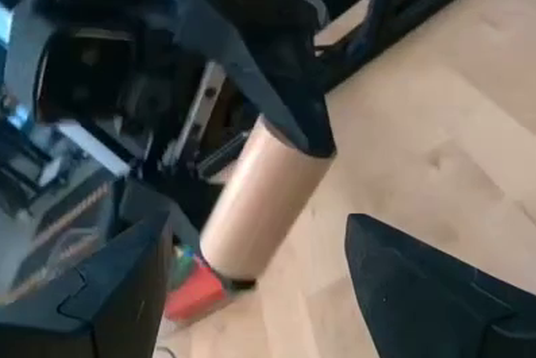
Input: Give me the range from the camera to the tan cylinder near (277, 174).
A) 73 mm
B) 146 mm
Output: B
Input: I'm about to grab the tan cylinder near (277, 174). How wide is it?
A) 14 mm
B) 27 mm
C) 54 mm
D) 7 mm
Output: B
